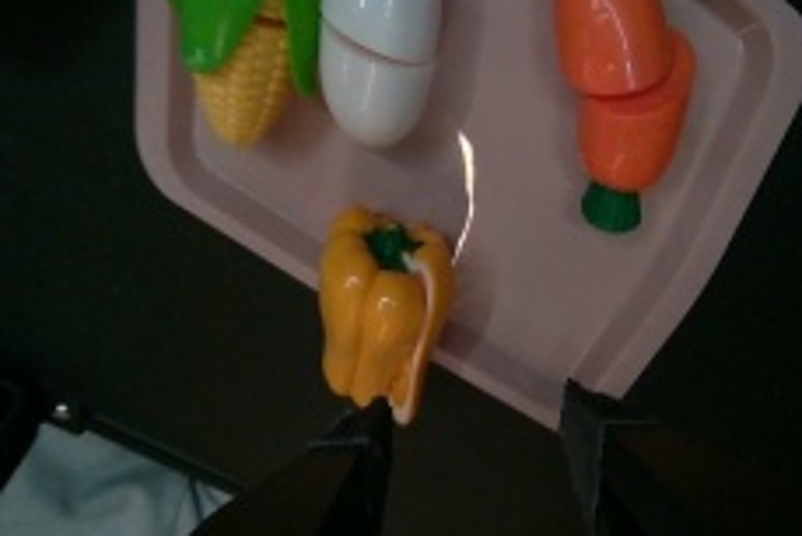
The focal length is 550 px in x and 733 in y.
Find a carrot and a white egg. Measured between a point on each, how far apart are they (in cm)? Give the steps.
Carrot: at (611, 33), depth ≈ 17.0 cm
White egg: at (379, 5), depth ≈ 16.6 cm
Offset in the image plane ≈ 7.1 cm
Depth offset = 17.0 − 16.6 = 0.4 cm
Total distance = √(offset in the image plane² + depth offset²) = √(7.1² + 0.4²) = 7.1 cm
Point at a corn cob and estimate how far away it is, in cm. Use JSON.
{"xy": [239, 99], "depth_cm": 18.1}
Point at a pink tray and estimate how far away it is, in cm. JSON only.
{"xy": [492, 166], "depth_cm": 21.1}
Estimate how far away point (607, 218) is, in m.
0.196
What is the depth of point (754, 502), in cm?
8.4
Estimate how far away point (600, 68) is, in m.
0.173
